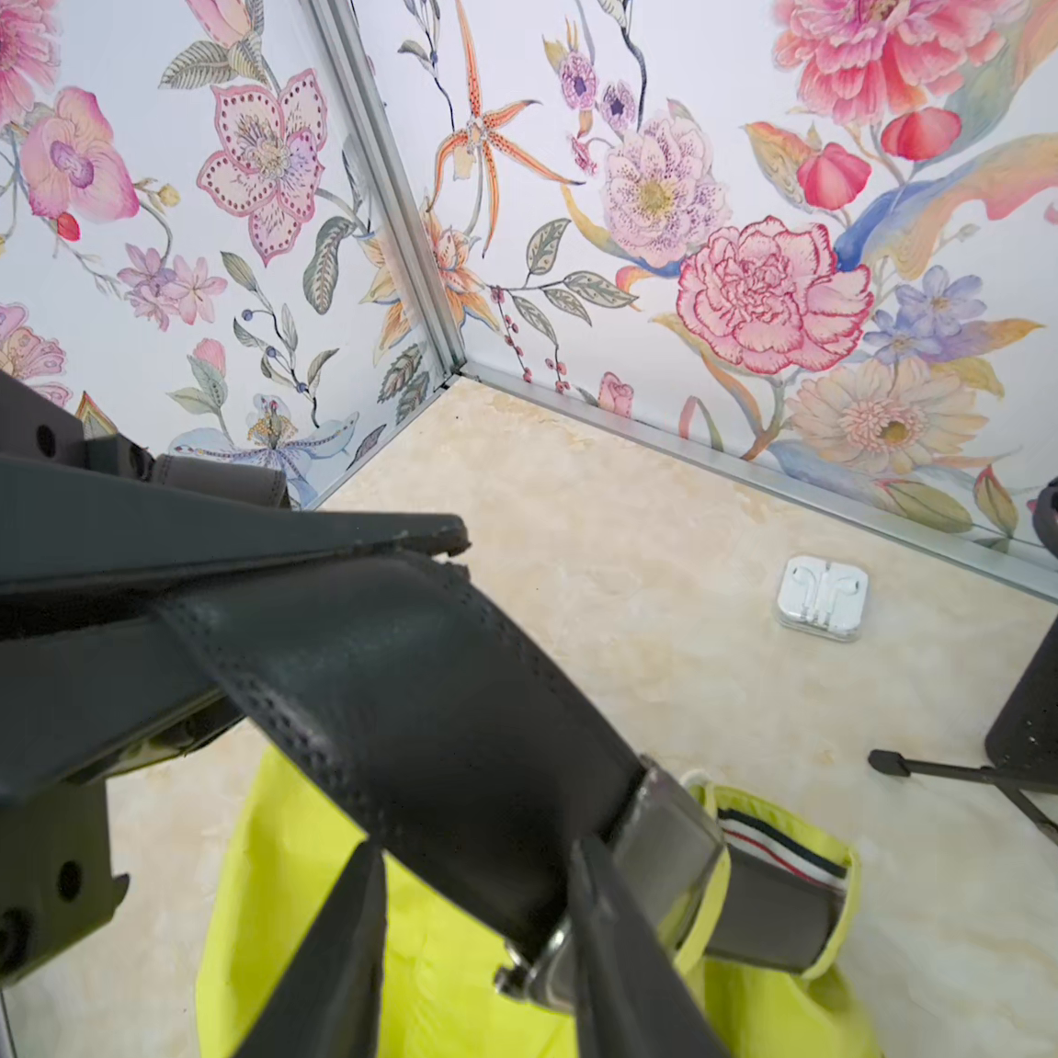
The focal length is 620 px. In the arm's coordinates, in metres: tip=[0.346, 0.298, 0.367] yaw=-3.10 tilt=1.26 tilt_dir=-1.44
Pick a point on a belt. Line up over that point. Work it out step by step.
Belt: at (426, 727)
Spot straight below the gripper: (479, 880)
Gap right in the image ≈ -0.001 m
Gap up in the image ≈ 0.012 m
Image right, in the arm's axes = (cos(yaw), sin(yaw)) = (cos(-3.10), sin(-3.10)) = (-0.999, -0.042)
Image up, in the arm's axes = (-sin(yaw), cos(yaw)) = (0.042, -0.999)
Move = gap right · image right + gap up · image up = -0.001 · (-0.999, -0.042) + 0.012 · (0.042, -0.999) = (0.002, -0.012) m
Target = tip + move = (0.346, 0.298) + (0.002, -0.012) = (0.348, 0.286) m
Distance to move = √(0.002² + (-0.012)²) = 0.012 m
Lined up to begin with (within 0.02 m)? 0.012 < 0.02, so yes
